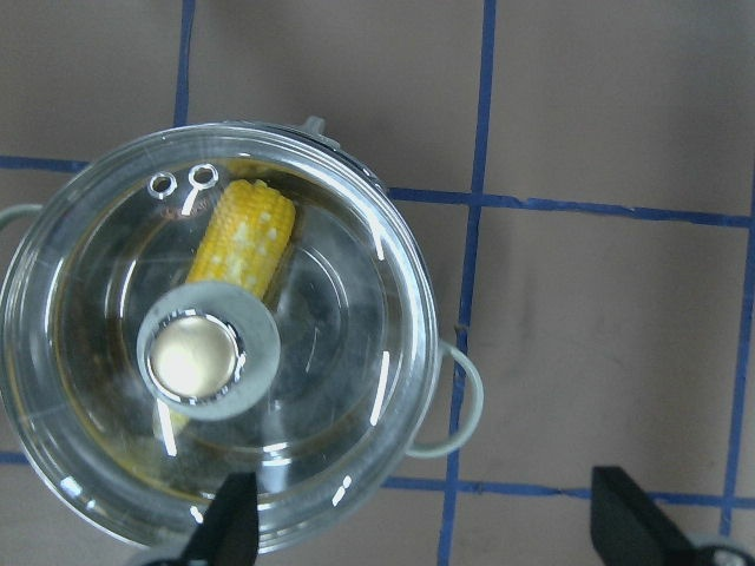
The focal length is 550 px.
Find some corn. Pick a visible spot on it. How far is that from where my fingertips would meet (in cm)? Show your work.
Where the fingertips would meet: pixel (420, 481), depth ~ 16.0 cm
Corn: pixel (248, 235), depth ~ 34.2 cm
Ahead = object depth - fingertip depth = 34.2 - 16.0 = 18.2 cm
Right of the fingertips ~ -9.4 cm
Down from the fingertips ~ -8.9 cm
Straight-line distance = sqrt(ahead**2 + right**2 + down**2) = sqrt(18.2**2 + (-9.4)**2 + (-8.9)**2) = 22.3 cm
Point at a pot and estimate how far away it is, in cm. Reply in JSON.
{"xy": [218, 307], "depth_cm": 25.7}
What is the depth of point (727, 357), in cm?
45.7
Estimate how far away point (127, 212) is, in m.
0.326
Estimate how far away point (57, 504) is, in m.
0.438
